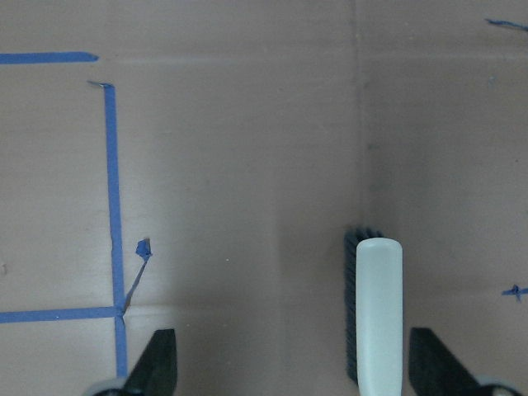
what sideways move puts the gripper in line with the white brush handle at (378, 255) in centimeters? A rough figure will do. Format: JSON Positive means right.
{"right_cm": 8}
With 20 cm more along my pointing direction, would I still be short of the white brush handle at (378, 255)? Format: JSON
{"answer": false}
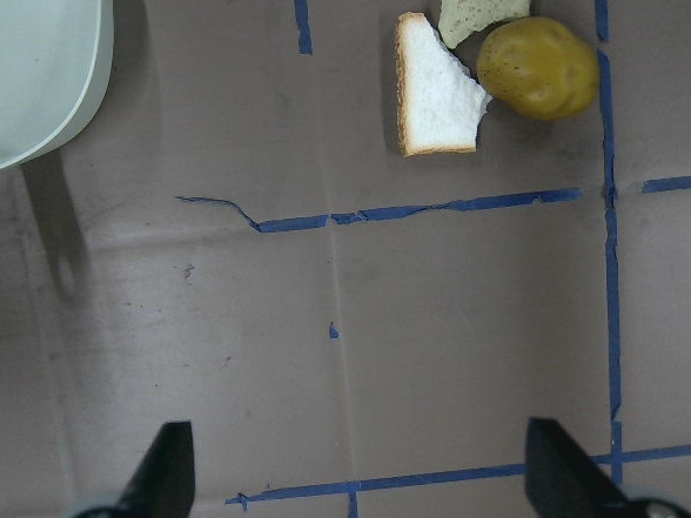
what sideways move puts the gripper in line with the white dustpan in centimeters? A rough figure will do. Format: JSON Use signs: + is right.
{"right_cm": -24}
With 60 cm more along my pointing direction, would I still be short of the white dustpan? Format: JSON
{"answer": false}
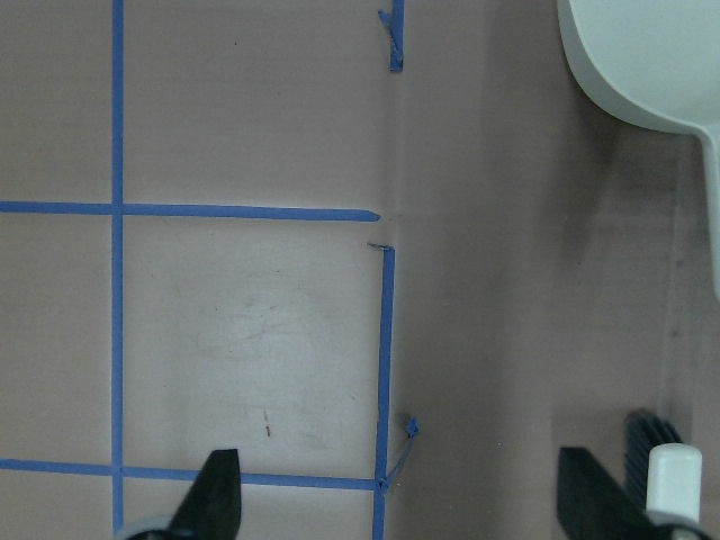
what sideways move puts the gripper in line with the white dustpan in centimeters? A rough figure will do. Format: JSON Positive means right.
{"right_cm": 22}
With 14 cm more along my pointing direction, would I still be short of the white dustpan? Format: JSON
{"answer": true}
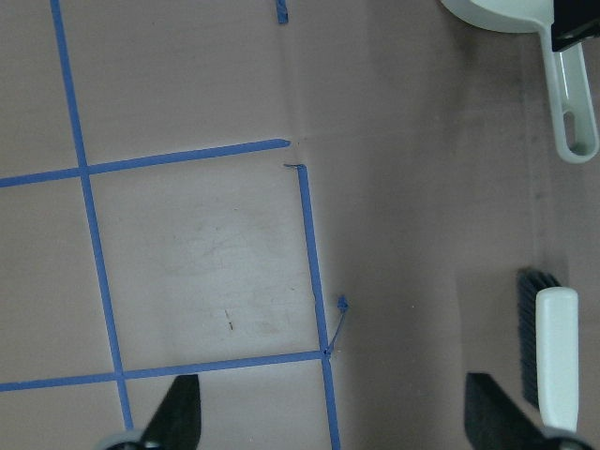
what sideways move puts the gripper in line with the white brush handle at (557, 330) in centimeters? A rough figure will do. Format: JSON Use signs: + is right.
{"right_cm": 23}
With 20 cm more along my pointing direction, would I still be short of the white dustpan? Format: JSON
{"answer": true}
